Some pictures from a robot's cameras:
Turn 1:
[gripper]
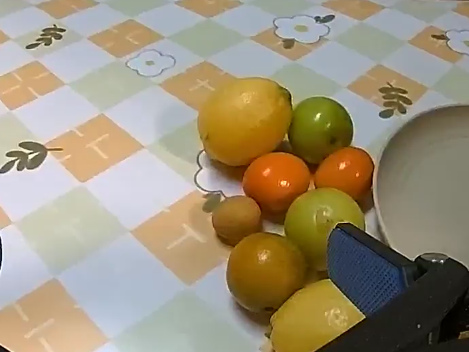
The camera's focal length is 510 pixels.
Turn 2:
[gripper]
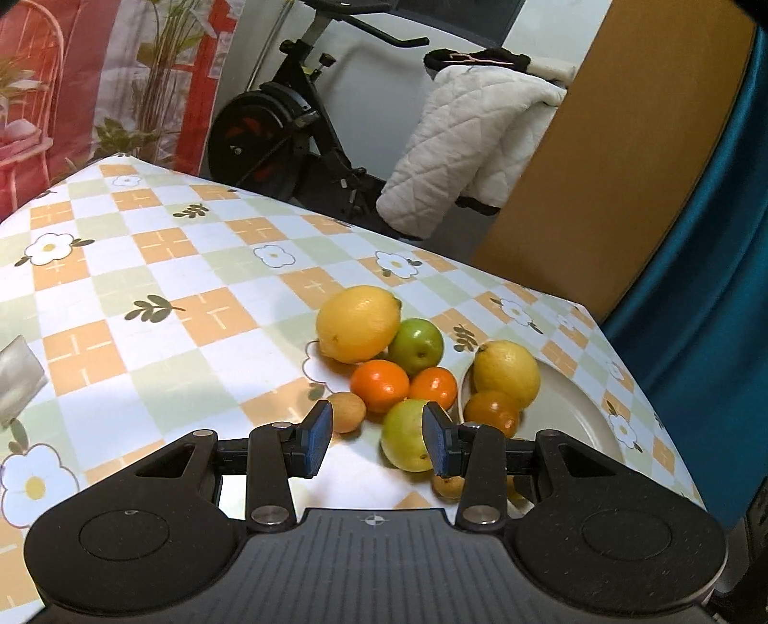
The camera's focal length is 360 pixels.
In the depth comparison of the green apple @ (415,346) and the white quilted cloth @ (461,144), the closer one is the green apple.
